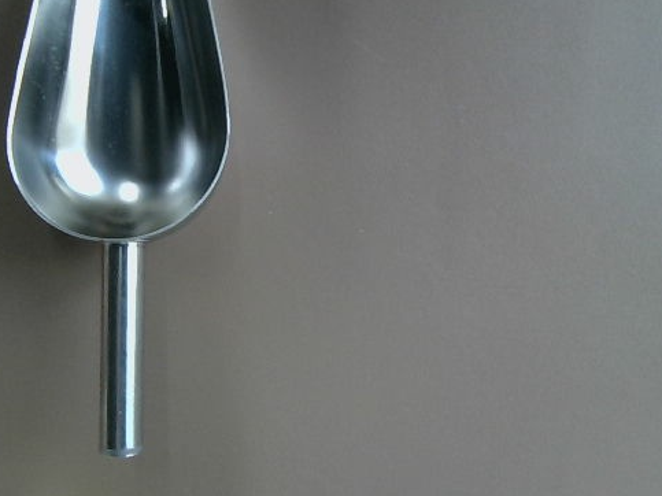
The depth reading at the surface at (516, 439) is 33.0 centimetres.
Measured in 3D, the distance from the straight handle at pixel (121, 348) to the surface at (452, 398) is 16.7 centimetres.
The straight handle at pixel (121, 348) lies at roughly 27.9 centimetres from the camera.
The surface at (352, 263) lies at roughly 32.0 centimetres from the camera.
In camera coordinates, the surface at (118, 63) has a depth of 29.2 centimetres.
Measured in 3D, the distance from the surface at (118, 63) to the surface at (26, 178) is 6.8 centimetres.
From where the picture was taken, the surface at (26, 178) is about 26.8 centimetres away.
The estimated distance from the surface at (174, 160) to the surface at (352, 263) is 10.0 centimetres.
